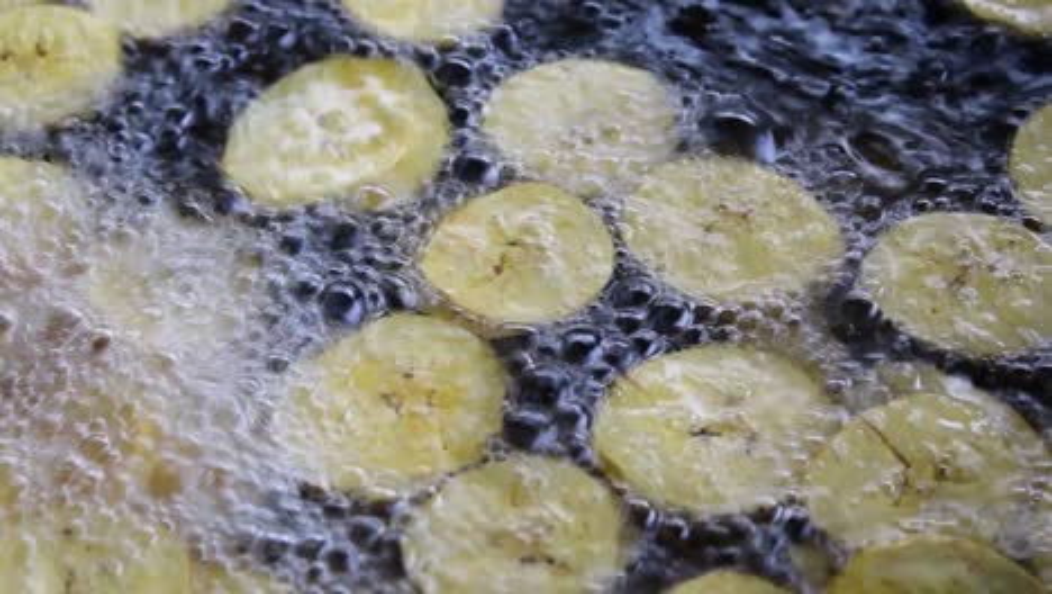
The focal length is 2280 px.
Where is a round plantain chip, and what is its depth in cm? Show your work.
Location: (713, 428)
Opposite edges: (594, 439), (837, 415)
Size in the image = √((837 − 594)² + (439 − 415)²) = 244 px
True size ≈ 3.7 cm
Distance = focal length × true size / size in the image = 2280 × 3.7 / 244 = 34.6 cm
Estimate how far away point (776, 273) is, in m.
0.365
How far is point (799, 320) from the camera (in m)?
0.361
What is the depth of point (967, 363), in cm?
35.6
